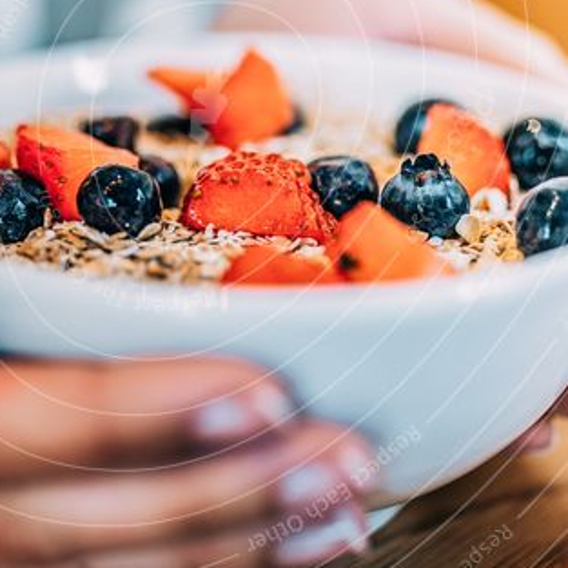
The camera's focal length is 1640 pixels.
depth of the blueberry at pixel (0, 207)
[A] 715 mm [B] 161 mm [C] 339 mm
C
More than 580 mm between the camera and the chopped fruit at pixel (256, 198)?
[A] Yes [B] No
B
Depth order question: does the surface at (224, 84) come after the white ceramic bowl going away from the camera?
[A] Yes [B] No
A
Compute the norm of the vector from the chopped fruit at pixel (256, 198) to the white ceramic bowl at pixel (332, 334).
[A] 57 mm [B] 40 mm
A
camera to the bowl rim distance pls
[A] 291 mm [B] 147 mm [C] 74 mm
A
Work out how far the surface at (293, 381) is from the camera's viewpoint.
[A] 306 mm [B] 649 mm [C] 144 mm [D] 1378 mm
A
